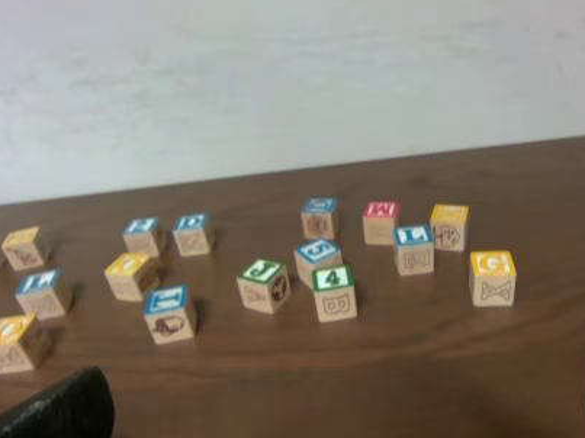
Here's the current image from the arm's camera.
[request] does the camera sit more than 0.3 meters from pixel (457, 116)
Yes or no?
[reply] yes
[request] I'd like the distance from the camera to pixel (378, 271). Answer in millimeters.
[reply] 403 millimeters
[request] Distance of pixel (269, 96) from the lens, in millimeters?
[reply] 588 millimeters
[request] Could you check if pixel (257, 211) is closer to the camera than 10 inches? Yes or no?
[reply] no
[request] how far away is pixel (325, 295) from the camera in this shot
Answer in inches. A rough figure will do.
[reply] 14 inches
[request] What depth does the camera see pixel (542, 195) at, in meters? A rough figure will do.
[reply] 0.47 meters
